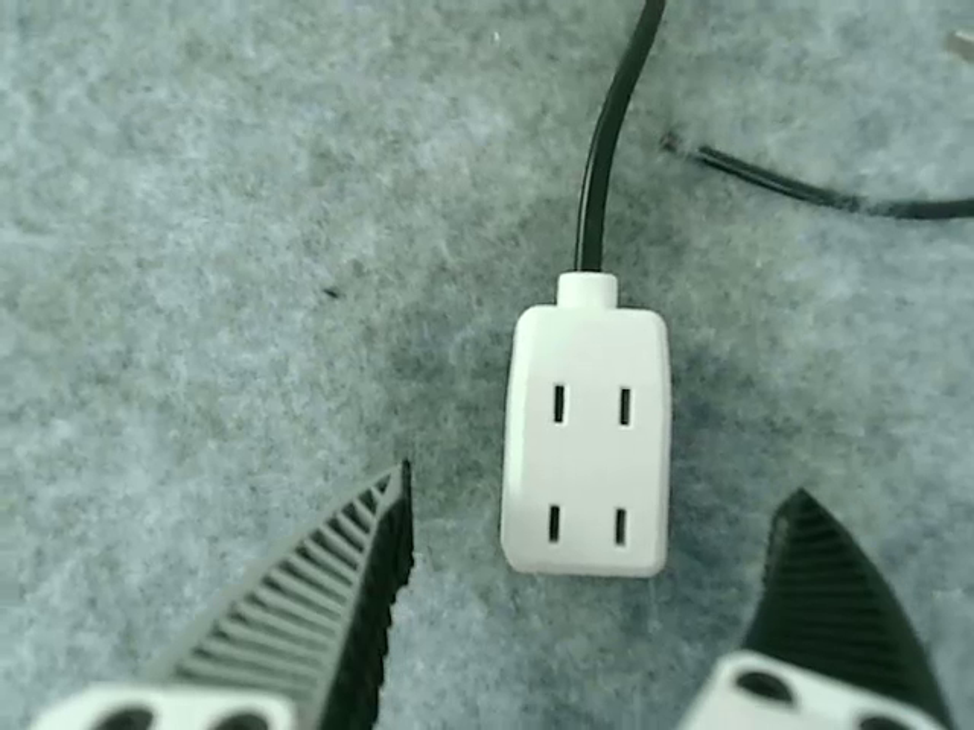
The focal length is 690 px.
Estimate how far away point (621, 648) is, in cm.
14.3
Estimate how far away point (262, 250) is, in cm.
14.7
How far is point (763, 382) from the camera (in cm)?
14.4
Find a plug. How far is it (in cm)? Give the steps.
Position in the image: (586, 434)
Endpoints: (583, 573), (591, 272)
Span in pixels = sqrt((591 - 583)^2 + (573 - 272)^2) = 301 px
Actual span ≈ 5.3 cm
Depth = focal length * actual span / span in pixels = 690 * 5.3 / 301 = 12.1 cm
